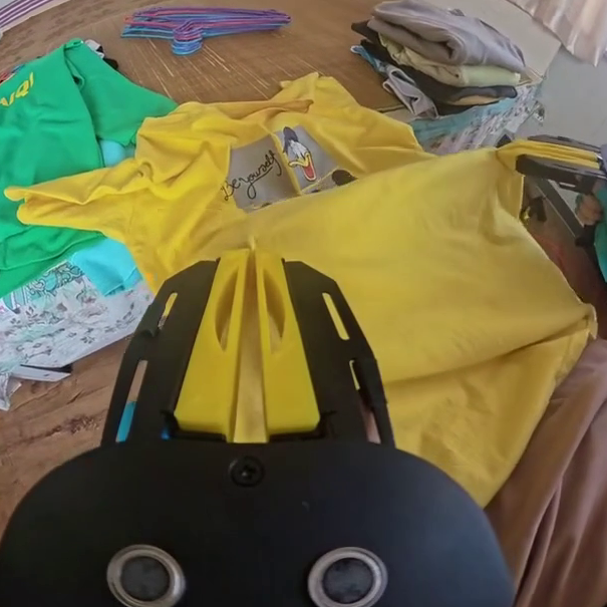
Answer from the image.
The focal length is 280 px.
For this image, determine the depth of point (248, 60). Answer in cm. 49.0 centimeters
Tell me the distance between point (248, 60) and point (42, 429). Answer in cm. 133.4 centimeters
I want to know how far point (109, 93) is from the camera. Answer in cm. 35.8 centimeters
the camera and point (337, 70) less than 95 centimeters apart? Yes
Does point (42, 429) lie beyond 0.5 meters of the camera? Yes
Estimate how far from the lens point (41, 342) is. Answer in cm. 41.5 centimeters
